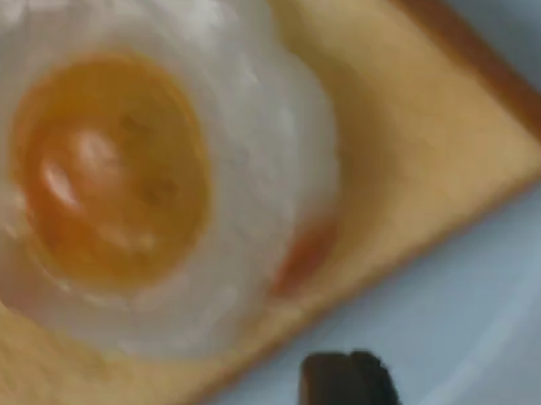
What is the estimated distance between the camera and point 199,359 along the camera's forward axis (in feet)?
0.68

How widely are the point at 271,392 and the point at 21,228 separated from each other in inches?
2.19

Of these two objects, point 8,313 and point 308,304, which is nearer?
point 308,304

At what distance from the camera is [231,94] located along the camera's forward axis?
189 millimetres

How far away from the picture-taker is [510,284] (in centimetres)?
19.6

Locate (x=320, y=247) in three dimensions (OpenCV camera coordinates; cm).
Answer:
(0.8, 0.7, 19.2)

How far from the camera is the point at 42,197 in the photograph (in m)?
0.20

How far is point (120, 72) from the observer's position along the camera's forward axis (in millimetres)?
193

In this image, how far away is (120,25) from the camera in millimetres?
192

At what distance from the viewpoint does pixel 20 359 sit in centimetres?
22.3

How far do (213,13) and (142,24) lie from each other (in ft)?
0.04

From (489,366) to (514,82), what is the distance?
46 mm

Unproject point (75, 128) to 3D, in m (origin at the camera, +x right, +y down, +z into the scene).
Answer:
(-0.032, -0.012, 0.196)

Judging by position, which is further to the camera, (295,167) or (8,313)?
(8,313)

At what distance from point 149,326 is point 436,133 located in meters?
0.06

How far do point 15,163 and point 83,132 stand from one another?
17 mm

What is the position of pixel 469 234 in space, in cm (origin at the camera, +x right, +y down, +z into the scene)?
(3.2, 0.5, 19.9)

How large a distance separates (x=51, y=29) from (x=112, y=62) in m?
0.01

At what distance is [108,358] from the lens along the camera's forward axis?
0.21 metres

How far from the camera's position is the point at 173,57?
0.626 feet
